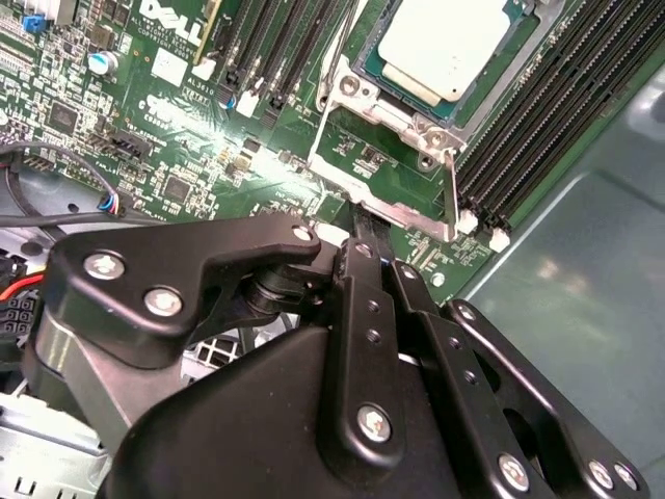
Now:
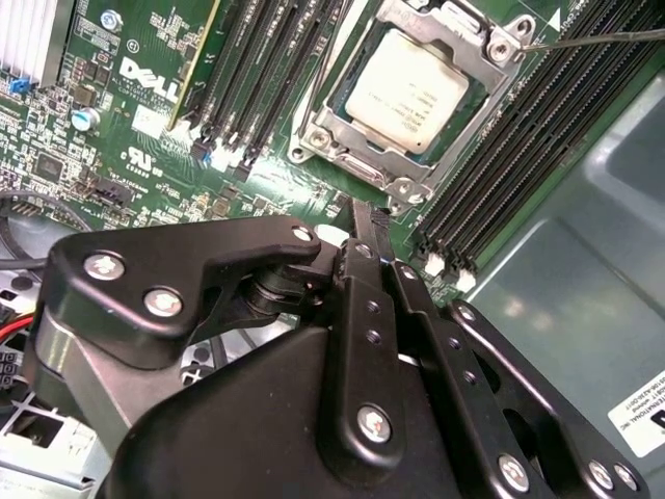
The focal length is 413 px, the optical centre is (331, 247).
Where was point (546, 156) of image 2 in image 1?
[586, 105]
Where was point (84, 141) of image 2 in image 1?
[101, 89]
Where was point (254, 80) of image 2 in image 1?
[282, 20]
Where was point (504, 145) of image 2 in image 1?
[542, 93]
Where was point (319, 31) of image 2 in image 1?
out of view
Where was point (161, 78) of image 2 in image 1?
[183, 18]
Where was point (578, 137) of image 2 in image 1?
[621, 84]
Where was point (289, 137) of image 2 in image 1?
[317, 84]
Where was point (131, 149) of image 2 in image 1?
[150, 97]
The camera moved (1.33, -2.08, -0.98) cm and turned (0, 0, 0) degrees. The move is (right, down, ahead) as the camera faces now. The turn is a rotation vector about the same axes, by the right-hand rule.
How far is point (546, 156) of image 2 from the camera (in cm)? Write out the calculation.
Same point in image 1: (586, 105)
Lens distortion: small
Without the rotation = (586, 105) rotated by (0, 0, 0) degrees = (586, 105)
Shift in y = 105 - 156 = -51 px
Pixels from centre = 105 - 247 = -142 px
Depth = (focal length * move down - pixels from centre * move ahead) / shift = (413 * (-2.08) - (-142) * (-0.98)) / (-51) = (-859.04 - 139.16) / (-51) = -998.2 / (-51) = 19.6 cm
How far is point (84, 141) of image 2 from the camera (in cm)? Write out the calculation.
Same point in image 1: (101, 89)
Lens distortion: small
Without the rotation = (101, 89) rotated by (0, 0, 0) degrees = (101, 89)
Shift in y = 89 - 141 = -52 px
Pixels from centre = 89 - 247 = -158 px
Depth = (focal length * move down - pixels from centre * move ahead) / shift = (413 * (-2.08) - (-158) * (-0.98)) / (-52) = (-859.04 - 154.84) / (-52) = -1013.88 / (-52) = 19.5 cm
